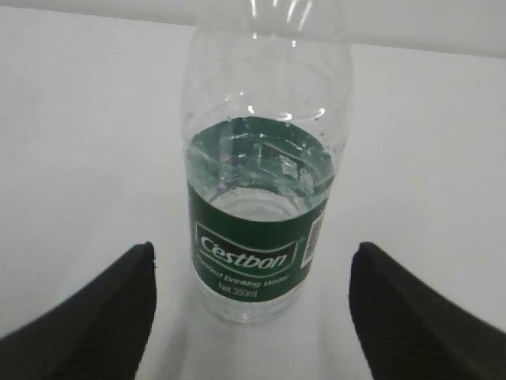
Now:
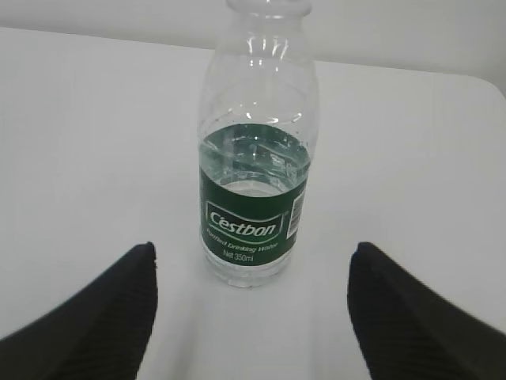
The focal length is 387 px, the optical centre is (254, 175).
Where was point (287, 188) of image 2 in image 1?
[303, 206]
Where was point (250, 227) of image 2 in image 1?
[253, 258]
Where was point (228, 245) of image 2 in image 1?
[225, 277]
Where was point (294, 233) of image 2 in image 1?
[310, 261]
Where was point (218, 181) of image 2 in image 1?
[211, 200]
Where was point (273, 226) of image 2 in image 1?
[283, 257]
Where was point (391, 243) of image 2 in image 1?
[426, 264]
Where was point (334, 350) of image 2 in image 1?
out of view
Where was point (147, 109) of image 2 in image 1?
[134, 97]
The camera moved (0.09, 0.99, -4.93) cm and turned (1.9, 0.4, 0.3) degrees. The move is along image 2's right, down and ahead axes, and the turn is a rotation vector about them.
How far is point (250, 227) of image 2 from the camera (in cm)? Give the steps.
Same point in image 1: (253, 258)
Lens distortion: small
Corrected for the turn = (253, 258) rotated by (-1.9, -0.4, -0.3) degrees = (251, 272)
Parallax in y = 272 - 227 = 45 px
Pixels from centre = 272 - 175 = 97 px
Depth = (focal length * move down - pixels from centre * move ahead) / parallax = (387 * 0.99 - 97 * (-4.93)) / 45 = (383.13 - (-478.21)) / 45 = 861.34 / 45 = 19.1 cm
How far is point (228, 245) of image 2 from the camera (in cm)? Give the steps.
Same point in image 1: (225, 277)
Lens distortion: small
Corrected for the turn = (225, 277) rotated by (-1.9, -0.4, -0.3) degrees = (223, 291)
Parallax in y = 291 - 245 = 46 px
Pixels from centre = 291 - 175 = 116 px
Depth = (focal length * move down - pixels from centre * move ahead) / parallax = (387 * 0.99 - 116 * (-4.93)) / 46 = (383.13 - (-571.88)) / 46 = 955.01 / 46 = 20.8 cm
